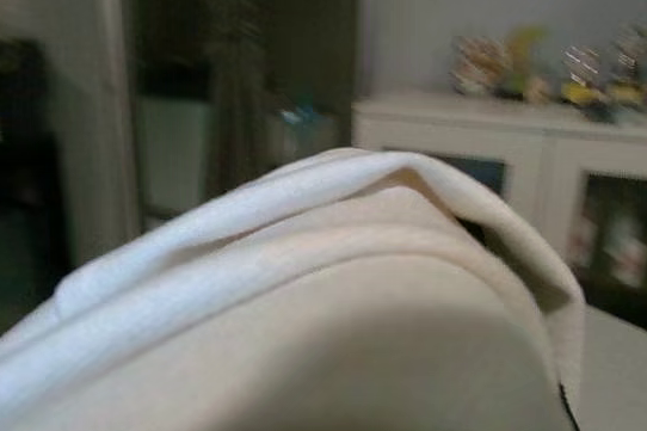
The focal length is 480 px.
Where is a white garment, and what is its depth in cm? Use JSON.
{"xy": [299, 303], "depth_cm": 7.9}
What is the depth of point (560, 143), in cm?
91.2
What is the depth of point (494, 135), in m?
0.953
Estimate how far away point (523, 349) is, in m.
0.086
